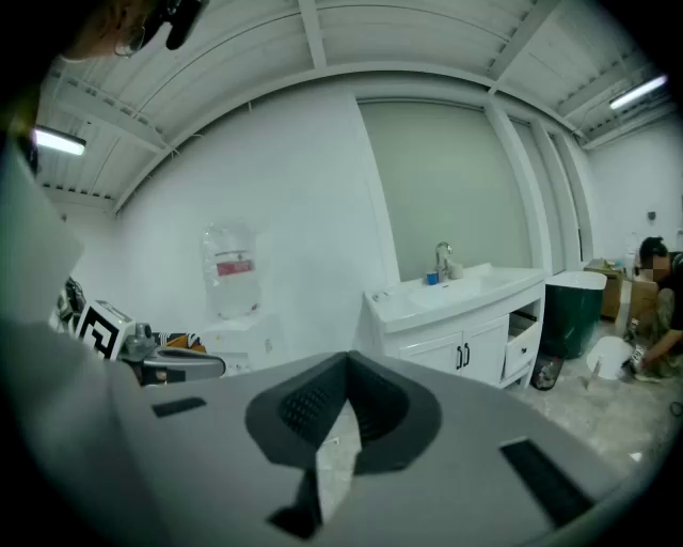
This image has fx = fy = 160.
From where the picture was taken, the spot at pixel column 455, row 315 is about 0.547 m away.
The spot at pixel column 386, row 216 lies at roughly 1.025 m from the camera.
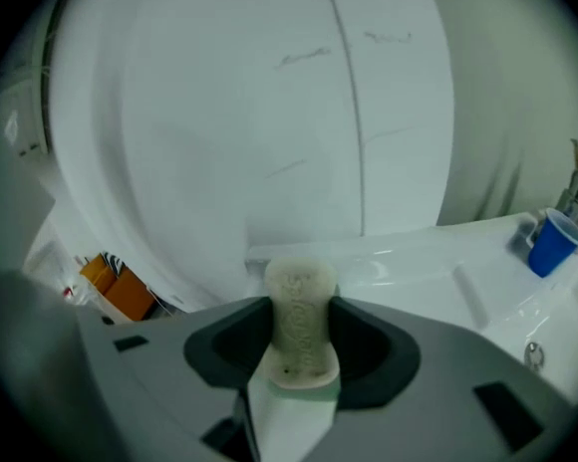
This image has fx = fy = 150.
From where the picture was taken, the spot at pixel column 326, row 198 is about 0.162 m away.
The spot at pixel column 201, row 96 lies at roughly 0.117 m from the camera.
